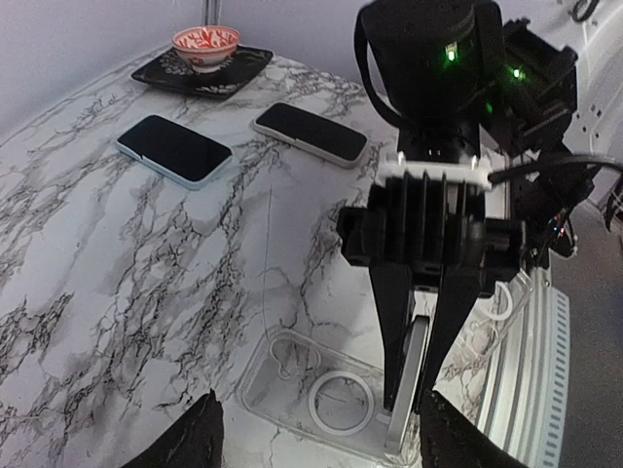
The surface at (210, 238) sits 12 inches from the camera.
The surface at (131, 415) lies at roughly 8 inches from the camera.
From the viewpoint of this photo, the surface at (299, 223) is 14 inches away.
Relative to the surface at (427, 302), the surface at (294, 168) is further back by 3 inches.
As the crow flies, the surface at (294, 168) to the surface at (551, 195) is 14 inches.
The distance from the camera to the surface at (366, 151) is 17 inches.
